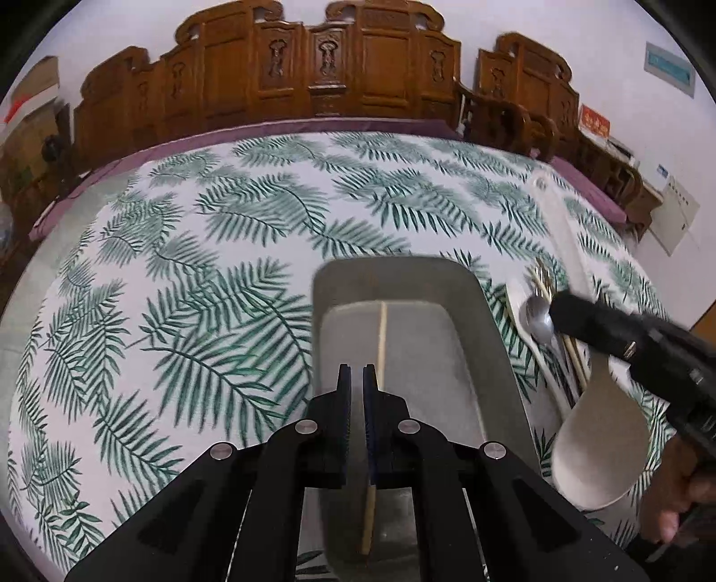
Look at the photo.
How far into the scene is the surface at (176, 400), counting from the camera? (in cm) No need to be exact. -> 17 cm
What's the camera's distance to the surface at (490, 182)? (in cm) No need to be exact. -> 43 cm
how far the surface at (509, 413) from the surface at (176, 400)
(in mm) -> 241 mm
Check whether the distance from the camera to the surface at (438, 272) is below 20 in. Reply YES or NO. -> YES
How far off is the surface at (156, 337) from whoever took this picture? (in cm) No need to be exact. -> 20 cm
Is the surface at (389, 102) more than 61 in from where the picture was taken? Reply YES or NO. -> NO
